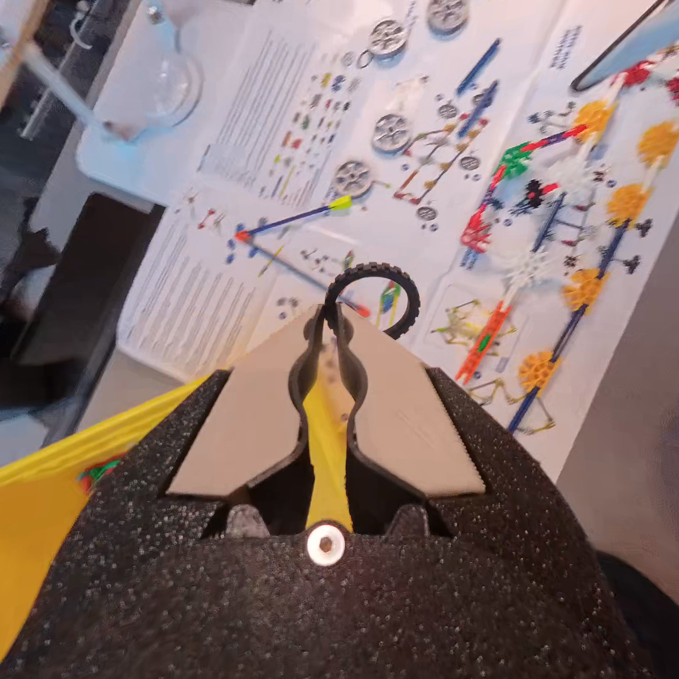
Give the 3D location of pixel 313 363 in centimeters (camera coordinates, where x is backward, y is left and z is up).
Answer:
(-10.4, 0.8, -0.8)

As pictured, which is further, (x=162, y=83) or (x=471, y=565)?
(x=162, y=83)

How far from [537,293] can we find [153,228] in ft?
1.249

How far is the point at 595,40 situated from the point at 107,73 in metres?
0.496

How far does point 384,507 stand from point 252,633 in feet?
0.120

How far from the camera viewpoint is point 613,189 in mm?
268

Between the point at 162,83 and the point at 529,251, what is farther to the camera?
the point at 162,83

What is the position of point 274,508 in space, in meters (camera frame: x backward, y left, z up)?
(-0.070, 0.014, -0.037)

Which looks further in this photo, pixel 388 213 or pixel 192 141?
pixel 192 141

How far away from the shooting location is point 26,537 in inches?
10.61

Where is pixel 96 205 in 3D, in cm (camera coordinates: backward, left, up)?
(-35.8, 27.2, 15.0)

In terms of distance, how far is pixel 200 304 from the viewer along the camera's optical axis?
1.054ft

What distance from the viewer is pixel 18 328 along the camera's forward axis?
355mm

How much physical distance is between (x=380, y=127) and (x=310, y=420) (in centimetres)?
27.4

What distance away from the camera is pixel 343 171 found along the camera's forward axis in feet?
1.009

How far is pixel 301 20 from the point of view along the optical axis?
1.081 ft

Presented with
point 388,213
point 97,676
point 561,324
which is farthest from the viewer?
point 388,213

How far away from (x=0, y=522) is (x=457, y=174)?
0.487m

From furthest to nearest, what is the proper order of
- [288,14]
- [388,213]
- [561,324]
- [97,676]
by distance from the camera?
[288,14], [388,213], [561,324], [97,676]

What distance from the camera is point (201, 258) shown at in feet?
1.066

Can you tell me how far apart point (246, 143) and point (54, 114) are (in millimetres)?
1543

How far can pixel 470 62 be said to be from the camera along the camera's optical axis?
29.8 centimetres

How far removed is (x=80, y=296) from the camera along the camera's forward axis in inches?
13.83
